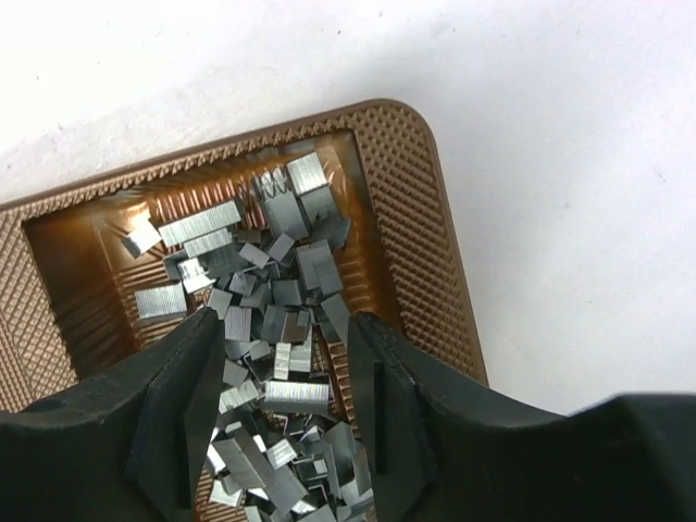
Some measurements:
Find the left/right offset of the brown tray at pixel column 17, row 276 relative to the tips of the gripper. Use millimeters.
Left 75 mm
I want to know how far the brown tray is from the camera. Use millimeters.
~132 mm
